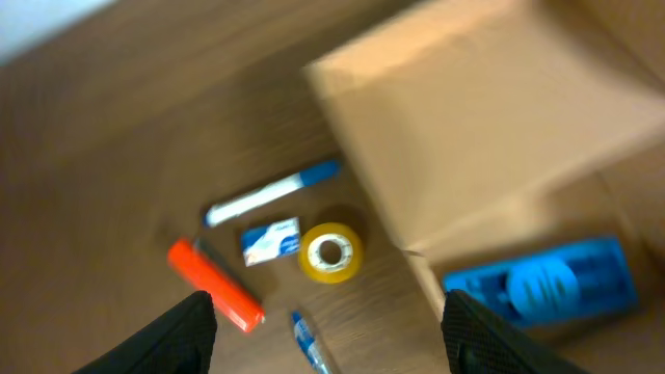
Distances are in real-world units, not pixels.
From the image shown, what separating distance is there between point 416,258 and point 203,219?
224mm

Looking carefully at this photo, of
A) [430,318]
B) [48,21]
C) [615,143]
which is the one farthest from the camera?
[48,21]

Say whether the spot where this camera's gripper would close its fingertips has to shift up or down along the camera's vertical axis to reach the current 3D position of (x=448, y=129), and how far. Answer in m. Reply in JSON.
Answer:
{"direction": "up", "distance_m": 0.075}

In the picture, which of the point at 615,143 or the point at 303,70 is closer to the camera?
the point at 615,143

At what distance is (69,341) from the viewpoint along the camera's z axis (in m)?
0.351

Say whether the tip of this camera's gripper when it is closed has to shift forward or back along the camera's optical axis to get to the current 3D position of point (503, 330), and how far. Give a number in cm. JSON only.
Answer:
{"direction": "back", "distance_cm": 2.7}

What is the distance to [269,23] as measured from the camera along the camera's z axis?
35.5 centimetres

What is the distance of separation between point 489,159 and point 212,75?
0.941 feet

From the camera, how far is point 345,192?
12.92 inches

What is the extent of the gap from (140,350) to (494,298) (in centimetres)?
29.1

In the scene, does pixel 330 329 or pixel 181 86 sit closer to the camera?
pixel 330 329

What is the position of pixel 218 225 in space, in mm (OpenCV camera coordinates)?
(-116, 38, 341)

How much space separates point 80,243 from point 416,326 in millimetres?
358

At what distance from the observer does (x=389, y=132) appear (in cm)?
24.5

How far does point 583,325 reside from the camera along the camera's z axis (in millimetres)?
284

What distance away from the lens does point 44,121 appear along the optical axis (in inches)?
14.95

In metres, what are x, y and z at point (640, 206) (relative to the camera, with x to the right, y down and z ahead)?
(0.272, 0.016, 0.295)

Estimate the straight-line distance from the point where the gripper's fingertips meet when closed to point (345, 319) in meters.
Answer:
0.241

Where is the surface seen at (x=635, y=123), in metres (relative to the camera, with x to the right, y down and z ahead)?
(0.190, -0.041, 0.210)

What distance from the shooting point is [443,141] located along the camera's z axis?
23.5 centimetres

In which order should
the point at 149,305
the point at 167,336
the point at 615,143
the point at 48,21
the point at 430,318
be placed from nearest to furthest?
the point at 167,336 → the point at 615,143 → the point at 430,318 → the point at 149,305 → the point at 48,21

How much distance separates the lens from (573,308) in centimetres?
26.9

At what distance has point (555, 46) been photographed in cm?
23.7

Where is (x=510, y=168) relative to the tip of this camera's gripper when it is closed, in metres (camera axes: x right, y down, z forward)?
(0.117, -0.046, 0.124)

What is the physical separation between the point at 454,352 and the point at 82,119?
0.439 meters

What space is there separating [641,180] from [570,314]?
0.457ft
